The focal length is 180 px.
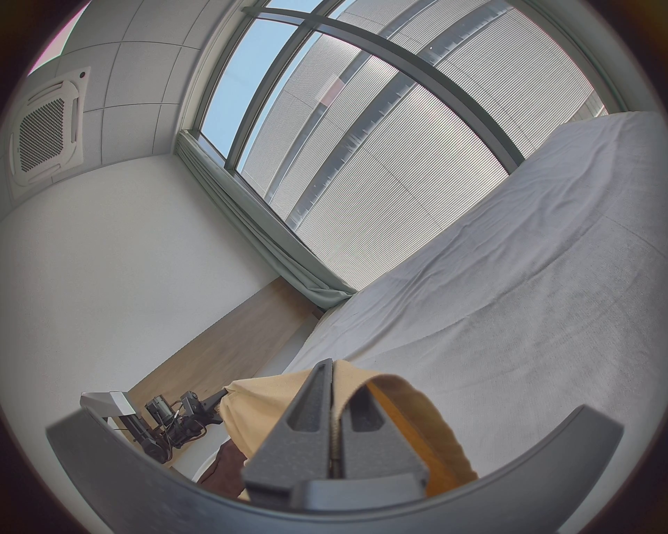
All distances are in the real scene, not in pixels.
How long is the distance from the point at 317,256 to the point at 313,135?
863 mm

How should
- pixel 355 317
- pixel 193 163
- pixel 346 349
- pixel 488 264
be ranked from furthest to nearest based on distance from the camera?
1. pixel 193 163
2. pixel 355 317
3. pixel 346 349
4. pixel 488 264

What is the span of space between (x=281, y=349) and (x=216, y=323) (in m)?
0.45

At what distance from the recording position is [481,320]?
0.26 metres

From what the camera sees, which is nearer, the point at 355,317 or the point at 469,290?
the point at 469,290

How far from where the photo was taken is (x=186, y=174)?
1.46 meters

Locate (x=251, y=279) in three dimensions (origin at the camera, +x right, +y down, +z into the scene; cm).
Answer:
(-63.2, 9.4, 130.5)

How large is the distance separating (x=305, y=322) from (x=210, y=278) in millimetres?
778

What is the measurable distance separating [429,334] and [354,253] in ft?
3.01

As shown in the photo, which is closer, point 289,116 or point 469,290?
point 469,290

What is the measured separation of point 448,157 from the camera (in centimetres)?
79.1

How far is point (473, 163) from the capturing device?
744 millimetres

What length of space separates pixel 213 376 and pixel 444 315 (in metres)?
1.08

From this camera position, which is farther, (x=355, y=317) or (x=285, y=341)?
(x=285, y=341)

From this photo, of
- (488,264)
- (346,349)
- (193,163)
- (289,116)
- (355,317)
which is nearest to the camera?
(488,264)

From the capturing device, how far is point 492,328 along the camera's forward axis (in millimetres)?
231

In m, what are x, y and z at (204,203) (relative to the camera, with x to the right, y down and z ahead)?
(-1.227, -0.608, 1.437)

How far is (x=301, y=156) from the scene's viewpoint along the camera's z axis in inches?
44.91

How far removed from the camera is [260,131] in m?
1.20

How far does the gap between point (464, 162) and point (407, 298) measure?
84.0 cm

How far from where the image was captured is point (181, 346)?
0.76 metres

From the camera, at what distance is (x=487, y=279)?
32.4 centimetres

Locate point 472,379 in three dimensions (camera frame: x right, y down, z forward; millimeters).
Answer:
(200, 162, 193)
